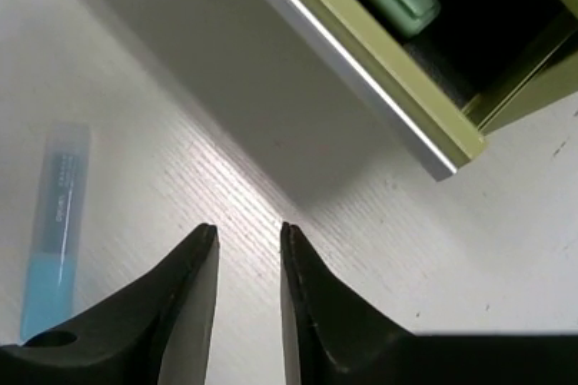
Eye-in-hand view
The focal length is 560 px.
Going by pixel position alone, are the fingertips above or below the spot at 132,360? The fingertips appear above the spot at 132,360 in the image.
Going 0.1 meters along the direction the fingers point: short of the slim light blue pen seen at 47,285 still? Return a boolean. False
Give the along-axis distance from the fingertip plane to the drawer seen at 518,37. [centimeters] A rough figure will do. Approx. 14 centimeters.
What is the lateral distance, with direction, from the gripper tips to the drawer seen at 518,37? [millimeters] 126 millimeters to the right.
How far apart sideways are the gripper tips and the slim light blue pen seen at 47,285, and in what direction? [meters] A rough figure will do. Approximately 0.11 meters to the left.
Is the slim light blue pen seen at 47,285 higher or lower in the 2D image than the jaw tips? The slim light blue pen seen at 47,285 is lower in the 2D image.
